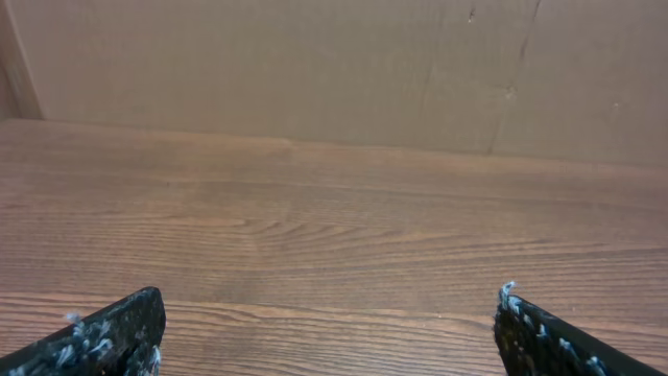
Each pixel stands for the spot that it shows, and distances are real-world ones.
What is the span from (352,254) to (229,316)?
139 mm

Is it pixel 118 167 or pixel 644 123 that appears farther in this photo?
pixel 644 123

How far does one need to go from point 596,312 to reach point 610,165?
0.44m

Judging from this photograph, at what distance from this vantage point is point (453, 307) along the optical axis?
12.30 inches

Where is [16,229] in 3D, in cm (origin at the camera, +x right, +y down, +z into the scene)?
(-33.9, 4.3, 35.7)

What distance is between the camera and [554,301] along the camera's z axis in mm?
328

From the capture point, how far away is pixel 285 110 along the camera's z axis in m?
0.60

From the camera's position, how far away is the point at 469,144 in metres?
0.63

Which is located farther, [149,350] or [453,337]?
[453,337]

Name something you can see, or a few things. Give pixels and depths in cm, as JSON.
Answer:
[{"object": "brown cardboard wall", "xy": [334, 63], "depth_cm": 55.8}]

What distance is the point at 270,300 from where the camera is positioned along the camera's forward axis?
303 mm

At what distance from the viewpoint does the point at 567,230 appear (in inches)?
17.15

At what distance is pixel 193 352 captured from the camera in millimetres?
255

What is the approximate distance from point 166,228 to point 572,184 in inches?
23.78

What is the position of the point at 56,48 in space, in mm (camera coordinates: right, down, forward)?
(-454, -228, 547)

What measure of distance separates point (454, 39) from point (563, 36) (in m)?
0.17

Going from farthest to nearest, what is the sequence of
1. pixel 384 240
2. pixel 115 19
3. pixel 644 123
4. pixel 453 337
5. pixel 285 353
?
pixel 644 123 > pixel 115 19 > pixel 384 240 > pixel 453 337 > pixel 285 353

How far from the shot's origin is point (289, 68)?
1.843 feet
